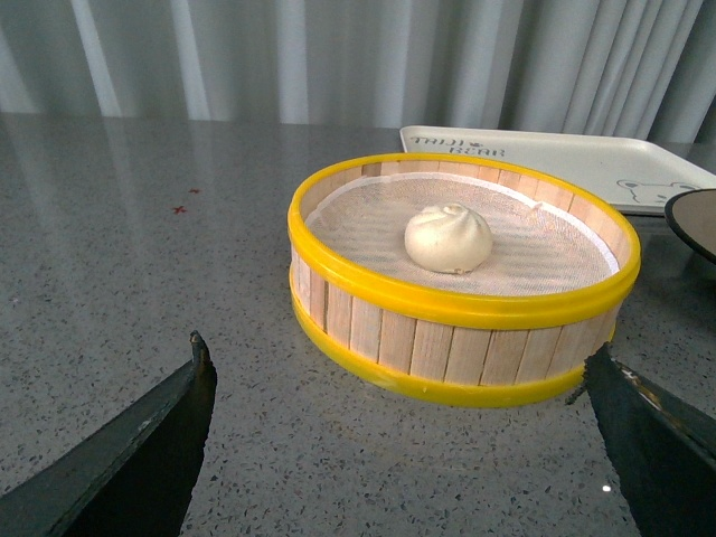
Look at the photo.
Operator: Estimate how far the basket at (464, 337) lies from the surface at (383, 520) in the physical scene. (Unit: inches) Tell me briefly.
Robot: I'd say 3.4 inches.
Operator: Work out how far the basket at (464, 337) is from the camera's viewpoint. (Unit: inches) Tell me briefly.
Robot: Around 8.3 inches.
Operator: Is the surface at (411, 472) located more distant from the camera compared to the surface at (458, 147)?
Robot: No.
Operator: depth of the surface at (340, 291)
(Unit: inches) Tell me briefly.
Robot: Estimated at 9.0 inches.
